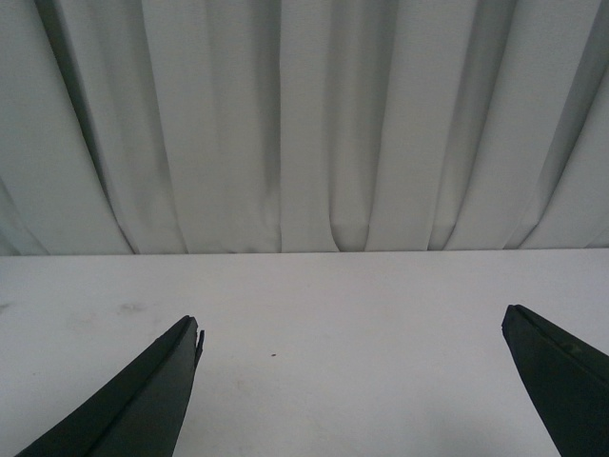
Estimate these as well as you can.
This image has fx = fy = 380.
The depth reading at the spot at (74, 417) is 6.8 centimeters.
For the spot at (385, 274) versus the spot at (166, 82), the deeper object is the spot at (385, 274).
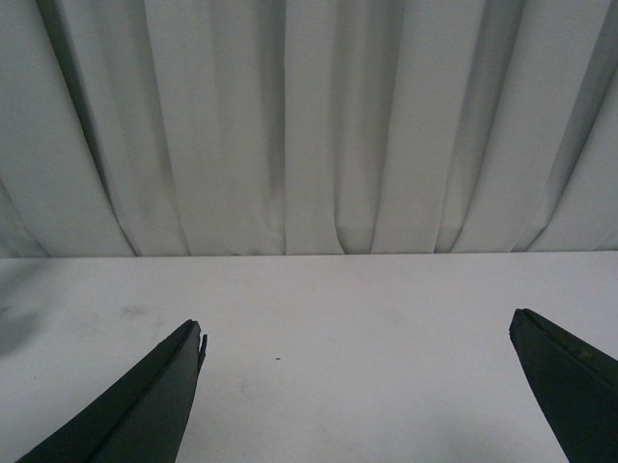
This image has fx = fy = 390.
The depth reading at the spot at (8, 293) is 52.0 centimeters.
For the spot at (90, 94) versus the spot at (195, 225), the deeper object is the spot at (195, 225).
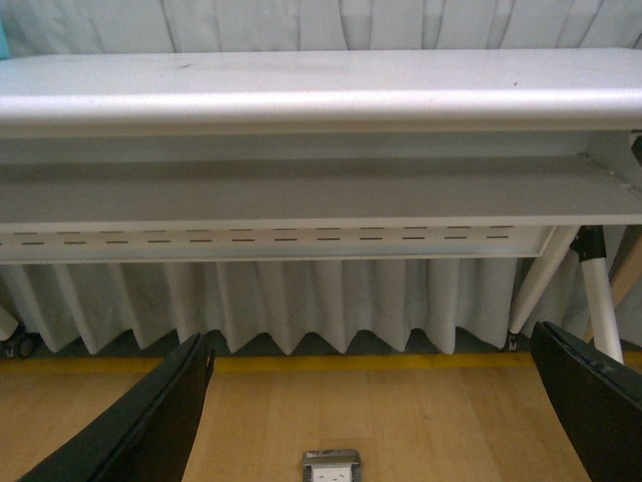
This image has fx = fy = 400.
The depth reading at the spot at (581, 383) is 8.1 centimeters.
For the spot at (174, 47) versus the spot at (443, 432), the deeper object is the spot at (443, 432).
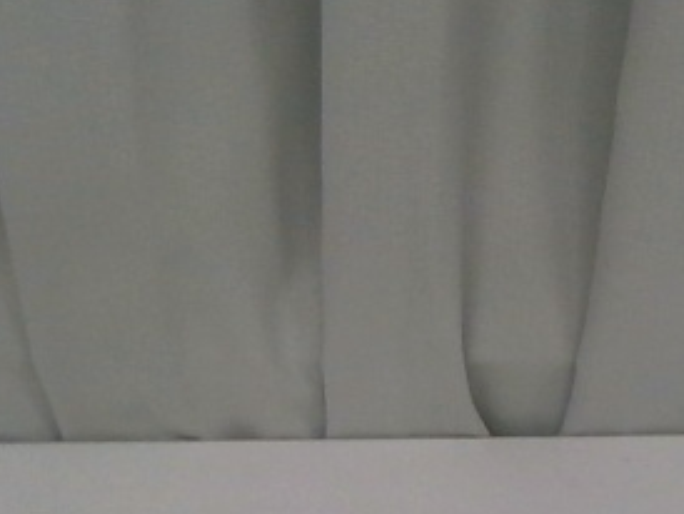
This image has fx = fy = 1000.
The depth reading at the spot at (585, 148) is 45.2 centimeters.
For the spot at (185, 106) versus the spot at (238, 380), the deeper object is the spot at (238, 380).
